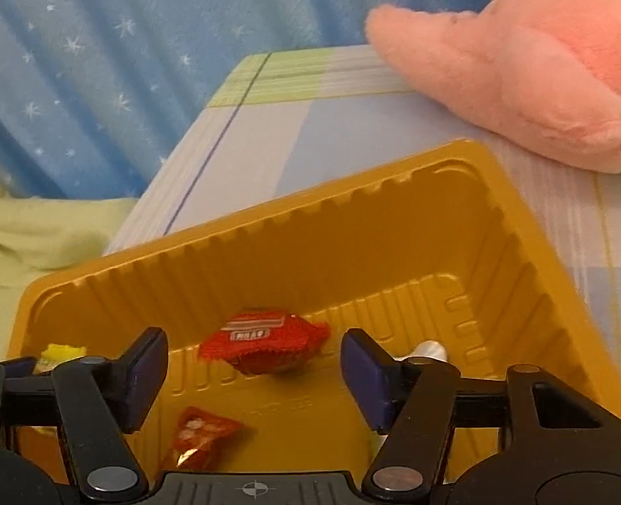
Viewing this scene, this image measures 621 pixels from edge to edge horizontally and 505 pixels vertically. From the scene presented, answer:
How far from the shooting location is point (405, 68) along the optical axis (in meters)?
0.326

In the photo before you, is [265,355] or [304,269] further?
[304,269]

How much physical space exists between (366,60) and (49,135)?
2.239 feet

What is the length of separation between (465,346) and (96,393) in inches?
7.70

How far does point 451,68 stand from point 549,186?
9.7 cm

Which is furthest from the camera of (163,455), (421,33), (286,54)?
(286,54)

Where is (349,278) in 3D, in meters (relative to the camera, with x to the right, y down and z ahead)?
(0.021, 0.014, 0.262)

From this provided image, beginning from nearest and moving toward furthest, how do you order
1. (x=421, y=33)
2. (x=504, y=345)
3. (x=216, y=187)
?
(x=504, y=345) < (x=421, y=33) < (x=216, y=187)

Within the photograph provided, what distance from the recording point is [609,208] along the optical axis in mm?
258

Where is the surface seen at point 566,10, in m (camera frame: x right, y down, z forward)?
(0.138, -0.122, 0.207)

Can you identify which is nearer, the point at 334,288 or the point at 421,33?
the point at 334,288

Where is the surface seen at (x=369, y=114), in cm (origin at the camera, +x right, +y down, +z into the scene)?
(4.8, -10.9, 38.0)

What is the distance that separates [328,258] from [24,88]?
779mm

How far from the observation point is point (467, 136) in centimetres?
33.0

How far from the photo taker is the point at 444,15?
0.307 meters

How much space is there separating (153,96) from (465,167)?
57.0 centimetres

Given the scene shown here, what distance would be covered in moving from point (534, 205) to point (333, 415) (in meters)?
0.172

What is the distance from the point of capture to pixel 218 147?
0.408m

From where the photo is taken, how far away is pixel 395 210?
24.0 centimetres

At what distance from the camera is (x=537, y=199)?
28.0cm

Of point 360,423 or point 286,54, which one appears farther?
point 286,54

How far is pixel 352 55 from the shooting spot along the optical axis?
1.480ft

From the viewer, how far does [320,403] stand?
24.0 centimetres
